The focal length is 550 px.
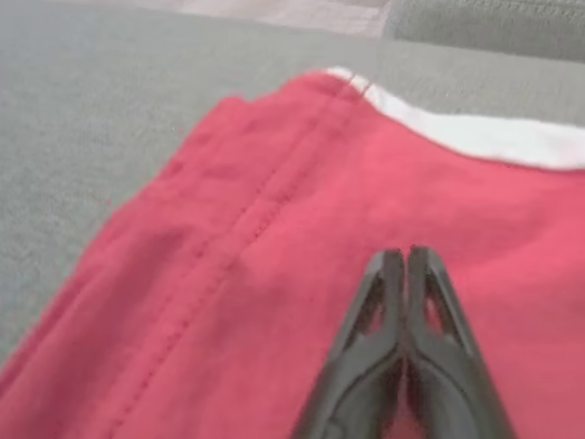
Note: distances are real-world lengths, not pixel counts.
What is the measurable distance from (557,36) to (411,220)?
32.8cm

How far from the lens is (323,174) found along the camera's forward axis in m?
0.121

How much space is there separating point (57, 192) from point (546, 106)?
18.4 cm

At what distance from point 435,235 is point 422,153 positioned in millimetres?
25

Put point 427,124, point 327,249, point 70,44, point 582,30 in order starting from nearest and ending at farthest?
point 327,249
point 427,124
point 70,44
point 582,30

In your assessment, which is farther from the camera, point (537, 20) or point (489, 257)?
point (537, 20)

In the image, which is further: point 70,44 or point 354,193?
point 70,44

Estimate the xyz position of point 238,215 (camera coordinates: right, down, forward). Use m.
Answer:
(-0.010, -0.001, 0.110)

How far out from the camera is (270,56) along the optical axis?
276mm

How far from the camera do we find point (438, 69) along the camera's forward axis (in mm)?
246

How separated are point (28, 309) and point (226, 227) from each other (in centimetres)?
8.8

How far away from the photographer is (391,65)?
0.256 metres

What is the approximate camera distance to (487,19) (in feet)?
1.273

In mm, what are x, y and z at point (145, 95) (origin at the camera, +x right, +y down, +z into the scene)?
(-63, -54, 256)

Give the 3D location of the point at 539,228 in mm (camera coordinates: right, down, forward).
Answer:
(52, 2, 109)

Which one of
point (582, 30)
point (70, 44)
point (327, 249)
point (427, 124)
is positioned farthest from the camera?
point (582, 30)

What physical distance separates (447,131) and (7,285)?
5.31 inches

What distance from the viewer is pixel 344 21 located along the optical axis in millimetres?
1105

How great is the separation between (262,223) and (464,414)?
2.23 inches

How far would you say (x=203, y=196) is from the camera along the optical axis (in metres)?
0.114

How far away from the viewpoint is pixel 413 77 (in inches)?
9.51

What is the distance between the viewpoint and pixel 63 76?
284 mm

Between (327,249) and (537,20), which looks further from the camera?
(537,20)
